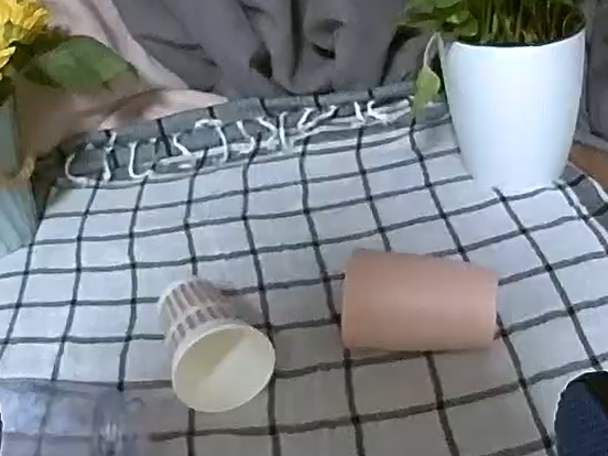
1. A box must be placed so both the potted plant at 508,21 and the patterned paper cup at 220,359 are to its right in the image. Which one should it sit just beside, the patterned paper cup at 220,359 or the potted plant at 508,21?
the patterned paper cup
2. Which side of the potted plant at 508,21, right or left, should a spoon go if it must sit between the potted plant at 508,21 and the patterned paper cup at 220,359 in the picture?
left
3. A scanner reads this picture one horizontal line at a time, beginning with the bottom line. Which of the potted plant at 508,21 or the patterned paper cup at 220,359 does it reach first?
the patterned paper cup
